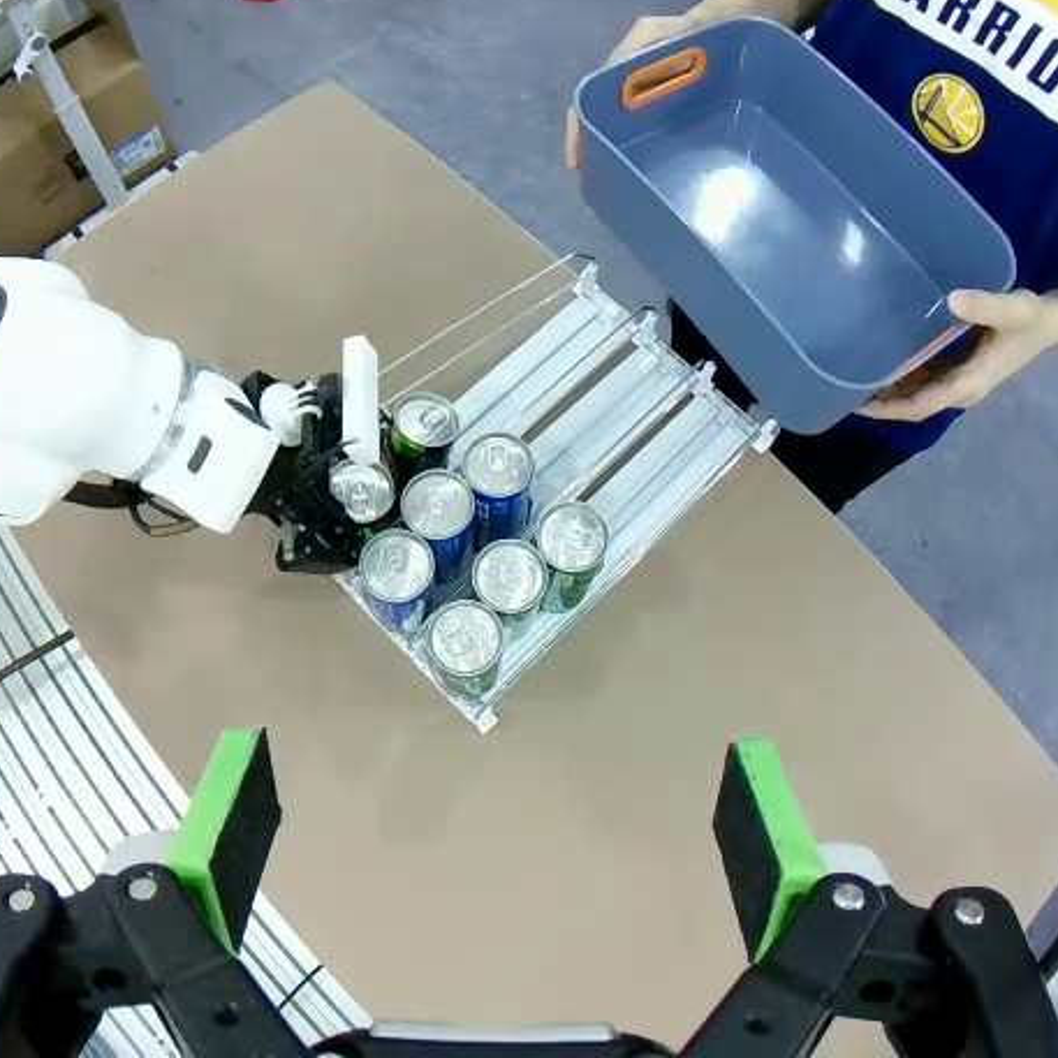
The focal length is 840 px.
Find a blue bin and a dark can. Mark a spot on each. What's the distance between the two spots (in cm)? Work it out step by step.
Blue bin: pixel (804, 230), depth ~ 56.6 cm
Dark can: pixel (496, 461), depth ~ 59.7 cm
Offset across the image ~ 28.9 cm
Depth offset = 59.7 - 56.6 = 3.1 cm
Straight-line distance = sqrt(offset across the image**2 + depth offset**2) = sqrt(28.9**2 + 3.1**2) = 29.1 cm
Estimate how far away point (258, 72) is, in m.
2.058
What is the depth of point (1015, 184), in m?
0.507
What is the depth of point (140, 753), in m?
0.789
